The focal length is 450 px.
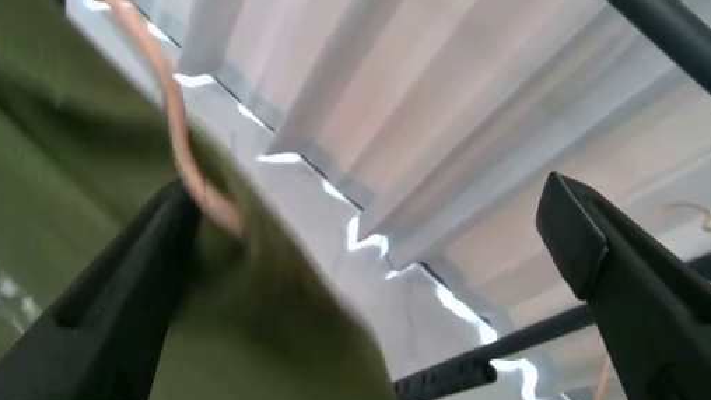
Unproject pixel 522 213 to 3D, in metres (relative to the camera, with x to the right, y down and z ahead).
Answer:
(0.448, 0.036, 1.236)

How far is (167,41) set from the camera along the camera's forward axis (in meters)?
1.53

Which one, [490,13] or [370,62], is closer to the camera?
[490,13]

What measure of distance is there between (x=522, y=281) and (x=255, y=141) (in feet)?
3.16

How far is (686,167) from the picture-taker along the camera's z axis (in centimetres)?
97.7

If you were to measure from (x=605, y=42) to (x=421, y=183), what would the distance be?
0.57m

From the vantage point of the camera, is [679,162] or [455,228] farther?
[455,228]

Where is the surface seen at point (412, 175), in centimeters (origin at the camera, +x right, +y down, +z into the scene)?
(16.4, -7.2, 134.0)

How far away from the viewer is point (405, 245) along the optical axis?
144.4 cm

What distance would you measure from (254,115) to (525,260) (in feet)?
3.28

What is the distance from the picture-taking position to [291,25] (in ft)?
4.27

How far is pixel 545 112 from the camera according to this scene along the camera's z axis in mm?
1057

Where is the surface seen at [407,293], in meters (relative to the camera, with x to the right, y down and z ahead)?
(0.169, 0.304, 1.488)

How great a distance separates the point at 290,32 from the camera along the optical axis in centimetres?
131.7

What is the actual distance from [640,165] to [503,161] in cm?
29.3

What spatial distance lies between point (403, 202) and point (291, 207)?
0.36m

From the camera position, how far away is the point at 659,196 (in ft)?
3.40

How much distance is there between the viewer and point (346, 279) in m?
1.41

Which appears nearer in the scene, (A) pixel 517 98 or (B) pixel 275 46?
(A) pixel 517 98

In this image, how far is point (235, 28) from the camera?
1.41 meters

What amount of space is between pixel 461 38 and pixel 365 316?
0.80 metres
